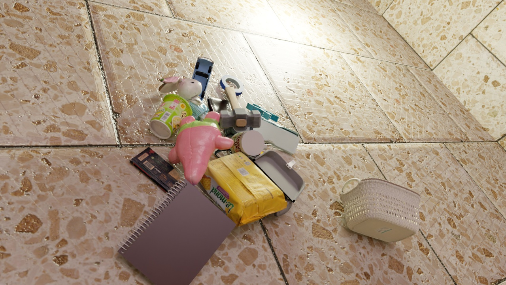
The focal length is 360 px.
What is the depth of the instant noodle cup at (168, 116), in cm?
105.0
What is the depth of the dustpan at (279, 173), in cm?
112.3
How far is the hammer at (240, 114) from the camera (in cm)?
117.4
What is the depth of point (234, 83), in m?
1.352
